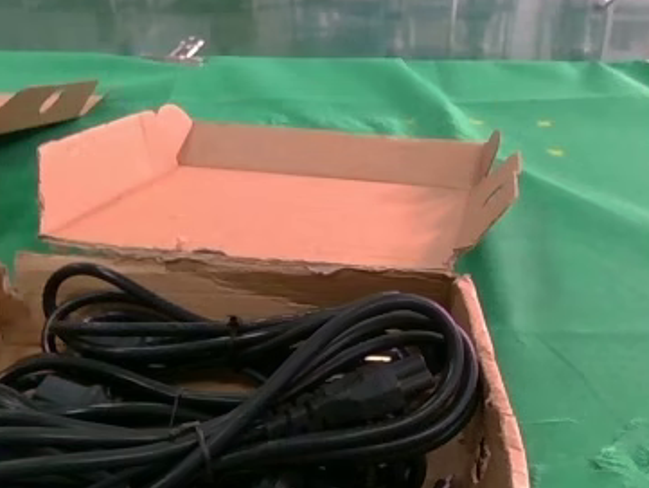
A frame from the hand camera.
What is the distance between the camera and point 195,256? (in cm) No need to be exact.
37 cm
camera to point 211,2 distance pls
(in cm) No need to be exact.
342 cm
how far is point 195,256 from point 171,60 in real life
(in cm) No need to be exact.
42 cm
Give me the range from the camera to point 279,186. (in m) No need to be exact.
0.49 m
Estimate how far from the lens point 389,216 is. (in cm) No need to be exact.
44 cm
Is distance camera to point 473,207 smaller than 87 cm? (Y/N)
Y
